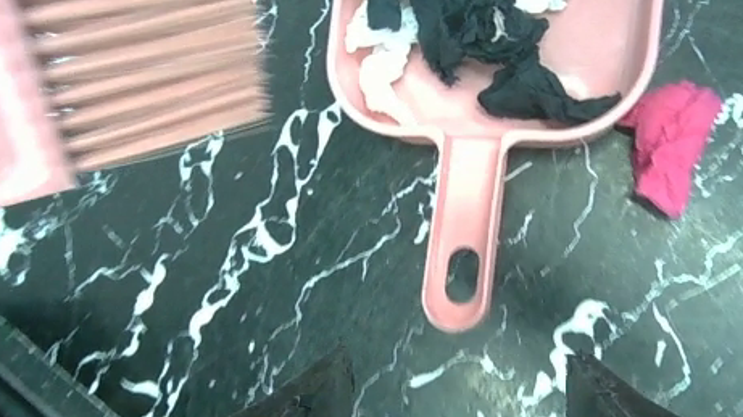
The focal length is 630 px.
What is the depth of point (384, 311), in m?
0.30
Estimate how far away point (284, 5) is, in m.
0.31
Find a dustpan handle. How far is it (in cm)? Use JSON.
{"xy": [471, 168], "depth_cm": 25.8}
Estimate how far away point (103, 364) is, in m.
0.34
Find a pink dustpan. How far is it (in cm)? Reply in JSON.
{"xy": [600, 47], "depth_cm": 27.0}
